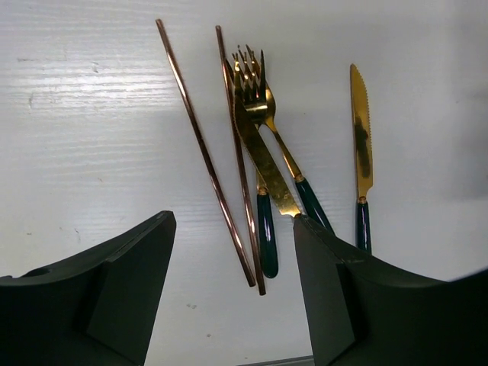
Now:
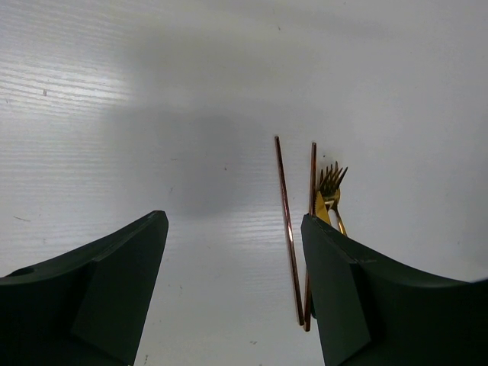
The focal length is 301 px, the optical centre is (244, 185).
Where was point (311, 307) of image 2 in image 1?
[262, 266]
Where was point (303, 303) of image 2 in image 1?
[252, 260]
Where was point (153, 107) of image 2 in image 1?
out of view
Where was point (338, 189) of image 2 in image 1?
[268, 90]
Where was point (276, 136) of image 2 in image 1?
[158, 20]
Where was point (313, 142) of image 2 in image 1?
[217, 26]
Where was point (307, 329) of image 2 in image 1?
[262, 292]
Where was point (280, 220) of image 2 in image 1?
[191, 141]
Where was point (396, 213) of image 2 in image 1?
[374, 130]
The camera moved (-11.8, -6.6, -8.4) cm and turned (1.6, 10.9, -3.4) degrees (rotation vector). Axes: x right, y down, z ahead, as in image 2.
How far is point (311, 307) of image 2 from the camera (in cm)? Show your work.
Same point in image 1: (262, 266)
Lens distortion: small
Without the rotation = (262, 266) rotated by (-1.6, -10.9, 3.4) degrees = (199, 275)
Disparity in x = 199 − 311 = -112 px
Pixels from centre = 199 − 244 = -45 px
Depth = (focal length × move right − pixels from centre × move ahead) ÷ disparity = (301 × (-11.8) − (-45) × (-8.4)) ÷ (-112) = (-3551.8 − 378) ÷ (-112) = -3929.8 ÷ (-112) = 35.1 cm
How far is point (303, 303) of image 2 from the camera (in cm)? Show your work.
Same point in image 1: (252, 260)
Lens distortion: small
Without the rotation = (252, 260) rotated by (-1.6, -10.9, 3.4) degrees = (189, 269)
Disparity in x = 189 − 303 = -114 px
Pixels from centre = 189 − 244 = -55 px
Depth = (focal length × move right − pixels from centre × move ahead) ÷ disparity = (301 × (-11.8) − (-55) × (-8.4)) ÷ (-114) = (-3551.8 − 462) ÷ (-114) = -4013.8 ÷ (-114) = 35.2 cm
